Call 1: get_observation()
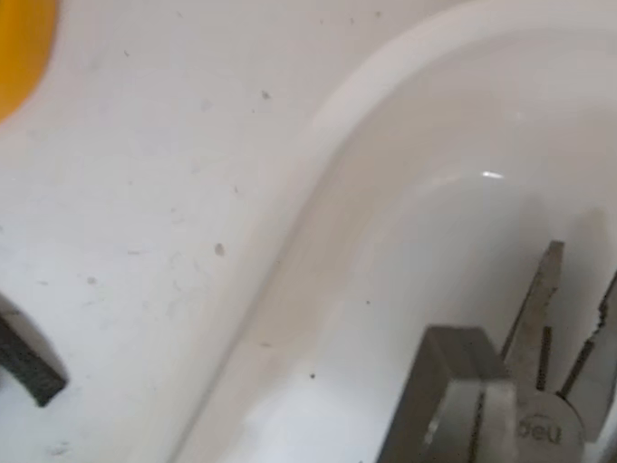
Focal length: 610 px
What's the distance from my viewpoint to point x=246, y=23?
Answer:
Roughly 16.3 centimetres.
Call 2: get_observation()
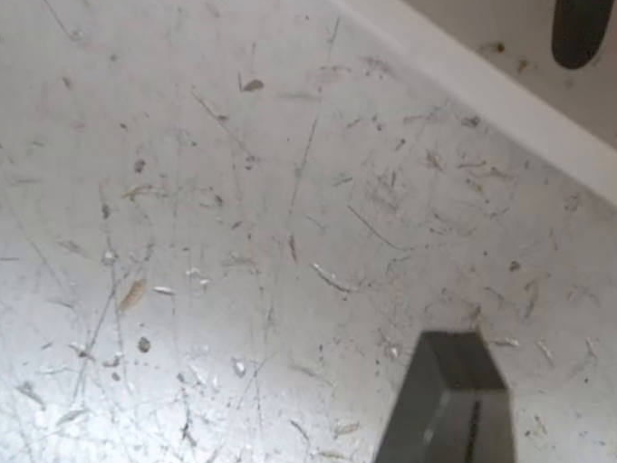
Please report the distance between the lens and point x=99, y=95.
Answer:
Roughly 15.7 centimetres.
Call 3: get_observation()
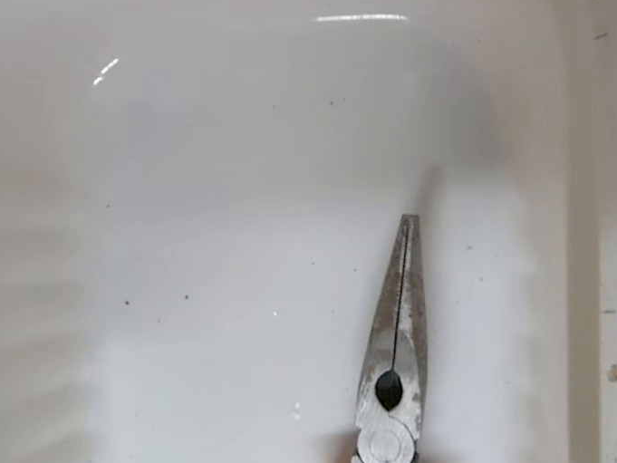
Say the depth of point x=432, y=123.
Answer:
Roughly 17.4 centimetres.
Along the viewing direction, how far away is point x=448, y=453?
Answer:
Roughly 17.4 centimetres.
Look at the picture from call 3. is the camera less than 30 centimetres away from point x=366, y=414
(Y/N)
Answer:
Y.
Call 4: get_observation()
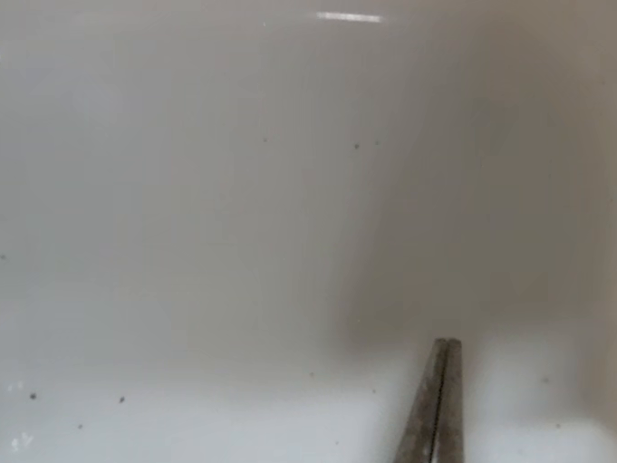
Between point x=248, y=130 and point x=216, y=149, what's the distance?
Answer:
Roughly 0.7 centimetres.
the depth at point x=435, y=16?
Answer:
Roughly 11.3 centimetres.
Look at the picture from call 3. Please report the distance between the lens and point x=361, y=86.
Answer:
Roughly 17.9 centimetres.
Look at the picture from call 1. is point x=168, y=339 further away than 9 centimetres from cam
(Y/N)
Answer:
Y.
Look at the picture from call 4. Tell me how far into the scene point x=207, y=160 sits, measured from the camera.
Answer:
Roughly 12.4 centimetres.
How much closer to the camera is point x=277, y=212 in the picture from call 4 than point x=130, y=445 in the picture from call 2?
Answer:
3.7 centimetres.
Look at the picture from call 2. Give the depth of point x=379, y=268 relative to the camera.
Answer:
Roughly 15.6 centimetres.
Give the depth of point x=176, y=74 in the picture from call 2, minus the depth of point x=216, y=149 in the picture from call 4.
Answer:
3.3 centimetres.
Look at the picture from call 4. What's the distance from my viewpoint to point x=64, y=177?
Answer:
Roughly 13.0 centimetres.
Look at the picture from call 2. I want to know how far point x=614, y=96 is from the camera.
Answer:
Roughly 15.3 centimetres.
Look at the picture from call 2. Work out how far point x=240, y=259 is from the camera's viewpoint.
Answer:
Roughly 15.7 centimetres.
